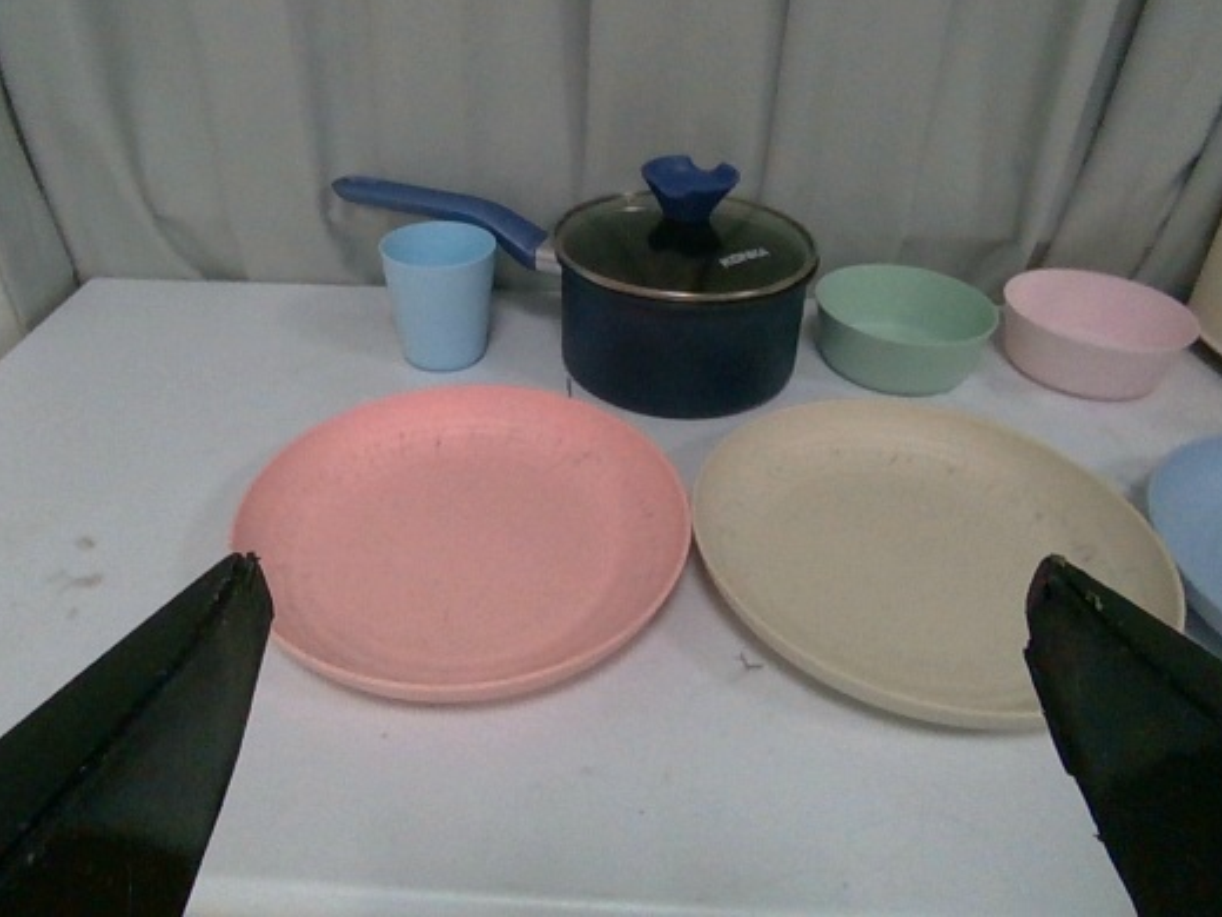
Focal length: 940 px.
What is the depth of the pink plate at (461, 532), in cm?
44.7
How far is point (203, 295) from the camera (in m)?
0.743
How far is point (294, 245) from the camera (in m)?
0.718
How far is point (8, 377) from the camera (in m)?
0.634
